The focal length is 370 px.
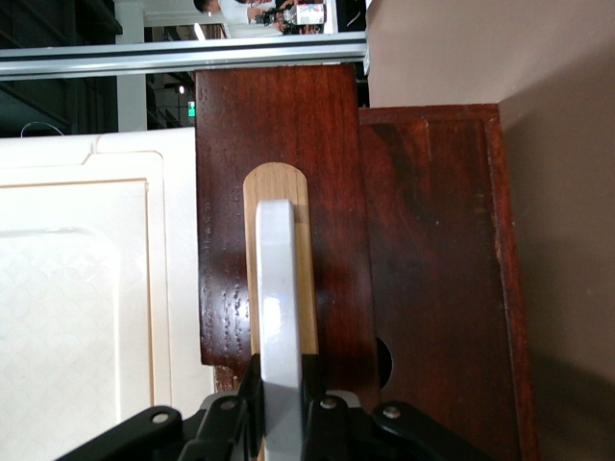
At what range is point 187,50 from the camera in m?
0.631

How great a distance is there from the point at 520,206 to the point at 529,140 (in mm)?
43

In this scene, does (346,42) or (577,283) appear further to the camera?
(346,42)

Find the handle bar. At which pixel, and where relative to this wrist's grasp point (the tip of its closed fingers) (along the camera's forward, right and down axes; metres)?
[278,327], offset (-0.027, 0.000, -0.019)

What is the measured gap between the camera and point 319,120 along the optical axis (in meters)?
0.174

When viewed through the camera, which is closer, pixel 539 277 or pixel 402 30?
pixel 539 277

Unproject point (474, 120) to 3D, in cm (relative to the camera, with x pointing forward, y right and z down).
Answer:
(25.2, 11.2, -7.8)

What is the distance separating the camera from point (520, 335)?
24.3 centimetres

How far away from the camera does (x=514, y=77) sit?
24.1 centimetres

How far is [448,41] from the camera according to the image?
340mm

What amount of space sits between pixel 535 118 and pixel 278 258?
18.5cm

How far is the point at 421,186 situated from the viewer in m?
0.250

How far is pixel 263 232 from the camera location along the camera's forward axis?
0.463ft

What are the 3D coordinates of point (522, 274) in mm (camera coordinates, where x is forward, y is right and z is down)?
(246, 141, 26)

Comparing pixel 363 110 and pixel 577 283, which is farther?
pixel 363 110

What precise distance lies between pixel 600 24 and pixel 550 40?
0.114 feet

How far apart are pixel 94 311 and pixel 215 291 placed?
0.429 ft

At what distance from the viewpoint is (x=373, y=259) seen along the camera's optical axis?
248 mm
